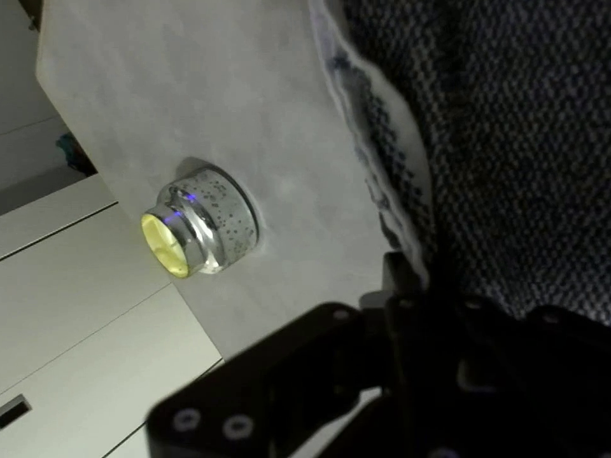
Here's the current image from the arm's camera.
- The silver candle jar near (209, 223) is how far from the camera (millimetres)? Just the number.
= 352
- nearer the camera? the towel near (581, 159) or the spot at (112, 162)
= towel near (581, 159)
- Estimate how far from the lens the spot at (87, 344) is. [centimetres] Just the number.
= 172.6
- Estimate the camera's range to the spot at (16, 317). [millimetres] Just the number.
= 1631
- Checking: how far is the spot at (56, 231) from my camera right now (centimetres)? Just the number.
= 175.3
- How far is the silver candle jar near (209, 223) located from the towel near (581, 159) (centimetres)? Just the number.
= 26.1
